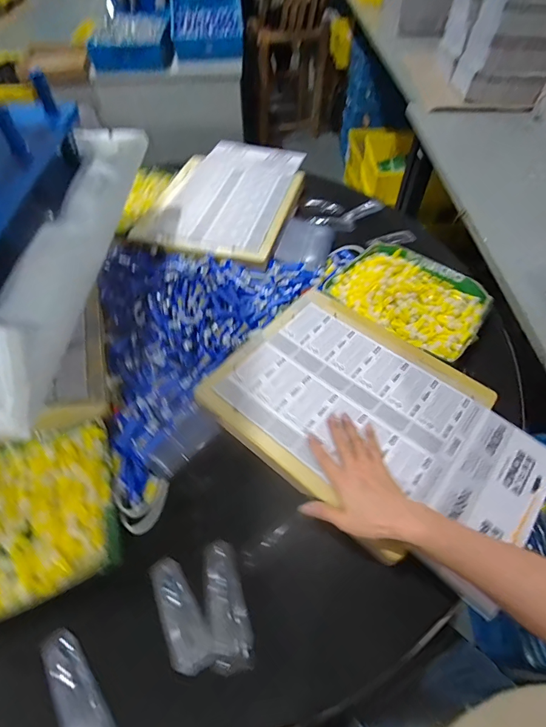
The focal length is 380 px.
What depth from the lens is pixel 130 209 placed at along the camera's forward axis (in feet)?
2.820

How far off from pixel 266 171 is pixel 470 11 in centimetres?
101.3

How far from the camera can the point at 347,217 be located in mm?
922

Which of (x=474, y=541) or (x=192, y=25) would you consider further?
(x=192, y=25)

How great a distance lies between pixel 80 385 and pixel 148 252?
13.02 inches

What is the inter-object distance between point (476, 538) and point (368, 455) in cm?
14.3

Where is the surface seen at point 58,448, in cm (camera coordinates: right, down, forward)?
(-29.3, 11.5, 51.5)

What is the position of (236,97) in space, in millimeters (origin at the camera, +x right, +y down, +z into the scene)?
(-215, -1589, 2249)

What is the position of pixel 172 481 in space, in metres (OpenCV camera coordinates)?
(-0.135, 0.160, 0.509)

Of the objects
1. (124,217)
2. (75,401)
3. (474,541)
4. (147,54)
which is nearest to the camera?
(474,541)

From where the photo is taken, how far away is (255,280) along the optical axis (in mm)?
730

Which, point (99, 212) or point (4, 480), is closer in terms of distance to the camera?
point (4, 480)

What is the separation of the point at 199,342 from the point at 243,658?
16.56 inches

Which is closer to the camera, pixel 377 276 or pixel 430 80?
pixel 377 276

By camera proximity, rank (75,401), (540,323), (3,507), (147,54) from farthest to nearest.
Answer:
1. (147,54)
2. (540,323)
3. (75,401)
4. (3,507)

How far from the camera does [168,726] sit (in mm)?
380

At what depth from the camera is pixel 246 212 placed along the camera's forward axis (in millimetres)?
837

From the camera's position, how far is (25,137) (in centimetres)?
52.2

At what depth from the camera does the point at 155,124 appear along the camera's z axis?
231.5 cm

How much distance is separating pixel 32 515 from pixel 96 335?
0.913 ft

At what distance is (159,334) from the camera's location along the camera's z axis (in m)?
0.629

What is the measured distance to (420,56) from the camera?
1467 mm

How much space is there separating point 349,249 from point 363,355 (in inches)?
12.93
